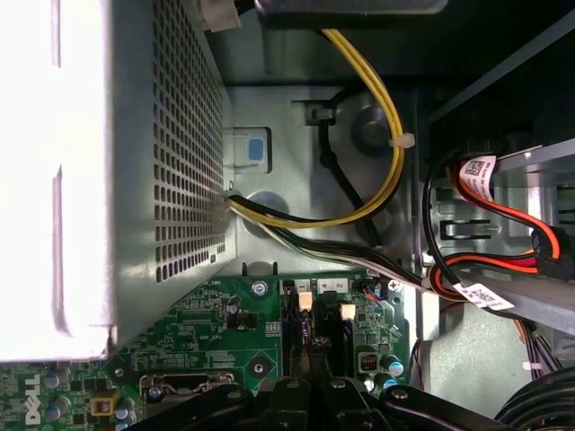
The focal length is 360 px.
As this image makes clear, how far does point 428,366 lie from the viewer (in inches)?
8.24

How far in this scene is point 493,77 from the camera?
0.14 meters

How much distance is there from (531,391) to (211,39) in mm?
201

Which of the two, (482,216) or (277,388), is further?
(482,216)

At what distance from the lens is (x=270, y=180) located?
20.6 centimetres

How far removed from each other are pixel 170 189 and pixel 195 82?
1.81 inches

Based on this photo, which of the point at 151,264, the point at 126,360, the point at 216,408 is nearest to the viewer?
the point at 151,264

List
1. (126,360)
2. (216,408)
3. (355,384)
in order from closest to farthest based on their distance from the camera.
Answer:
(216,408) → (355,384) → (126,360)

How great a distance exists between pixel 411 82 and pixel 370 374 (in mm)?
162

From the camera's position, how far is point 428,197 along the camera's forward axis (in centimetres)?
14.0

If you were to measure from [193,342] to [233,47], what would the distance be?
0.15m

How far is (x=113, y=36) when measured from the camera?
5.3 cm

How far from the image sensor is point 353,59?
0.12 metres

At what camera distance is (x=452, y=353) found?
0.21m

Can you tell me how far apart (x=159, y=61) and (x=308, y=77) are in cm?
13.5

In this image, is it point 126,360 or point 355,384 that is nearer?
point 355,384

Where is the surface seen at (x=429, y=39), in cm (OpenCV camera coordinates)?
(6.2, -7.7, 15.1)

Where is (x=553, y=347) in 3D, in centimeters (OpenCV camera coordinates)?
(11.7, 5.5, 15.4)

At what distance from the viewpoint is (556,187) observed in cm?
20.4

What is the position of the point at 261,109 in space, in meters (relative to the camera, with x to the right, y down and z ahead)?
(-0.014, -0.064, 0.206)

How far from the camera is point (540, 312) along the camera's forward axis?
0.355 feet

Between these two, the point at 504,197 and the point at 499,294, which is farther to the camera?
the point at 504,197

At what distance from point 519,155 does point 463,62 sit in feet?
0.23
